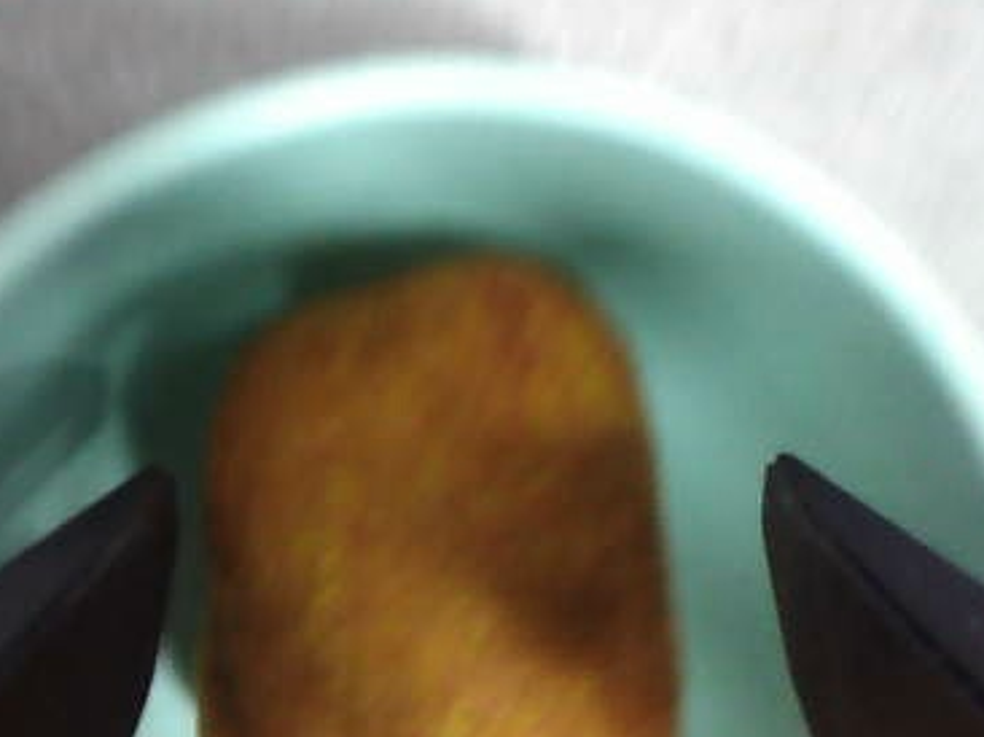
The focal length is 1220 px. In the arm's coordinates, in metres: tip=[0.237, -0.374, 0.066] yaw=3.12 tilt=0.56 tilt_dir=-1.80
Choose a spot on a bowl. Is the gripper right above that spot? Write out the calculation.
Bowl: at (858, 337)
Going straight down, the gripper lands at: (484, 497)
Error right in the image ≈ 0.039 m
Error up in the image ≈ 0.016 m
Image right, in the arm's axes = (cos(yaw), sin(yaw)) = (cos(3.12), sin(3.12)) = (-1.000, 0.022)
Image up, in the arm's axes = (-sin(yaw), cos(yaw)) = (-0.022, -1.000)
Move = error right × image right + error up × image up = 0.039 × (-1.000, 0.022) + 0.016 × (-0.022, -1.000) = (-0.039, -0.015) m
Goal = tip + move = (0.237, -0.374) + (-0.039, -0.015) = (0.198, -0.389) m
Distance to move = √((-0.039)² + (-0.015)²) = 0.042 m
Lined up (within 0.02 m)? 0.042 ≥ 0.02, so no
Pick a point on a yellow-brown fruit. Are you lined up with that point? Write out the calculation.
Yellow-brown fruit: at (442, 555)
Going straight down, the gripper lands at: (484, 497)
Error right in the image ≈ -0.004 m
Error up in the image ≈ -0.005 m
Image right, in the arm's axes = (cos(yaw), sin(yaw)) = (cos(3.12), sin(3.12)) = (-1.000, 0.022)
Image up, in the arm's axes = (-sin(yaw), cos(yaw)) = (-0.022, -1.000)
Move = error right × image right + error up × image up = -0.004 × (-1.000, 0.022) + (-0.005) × (-0.022, -1.000) = (0.004, 0.005) m
Goal = tip + move = (0.237, -0.374) + (0.004, 0.005) = (0.241, -0.369) m
Distance to move = √(0.004² + 0.005²) = 0.006 m
Lined up (within 0.02 m)? 0.006 < 0.02, so yes
